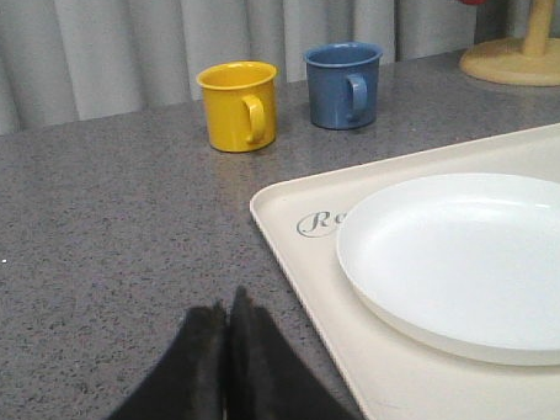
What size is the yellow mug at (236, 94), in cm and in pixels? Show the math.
True span: about 9.5 cm
Edges: (236, 62), (236, 152)
Apparent span = 152 - 62 = 90 px
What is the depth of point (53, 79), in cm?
70.7
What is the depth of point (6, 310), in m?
0.406
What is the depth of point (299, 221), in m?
0.464
